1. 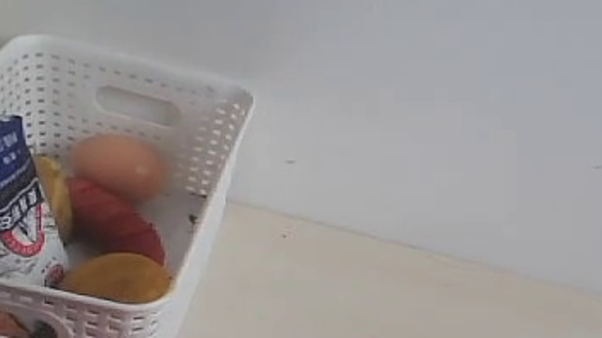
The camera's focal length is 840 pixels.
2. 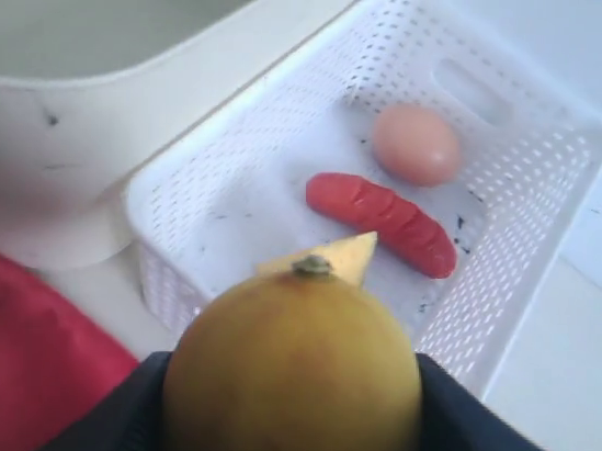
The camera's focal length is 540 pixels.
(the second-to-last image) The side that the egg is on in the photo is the left.
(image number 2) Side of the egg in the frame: right.
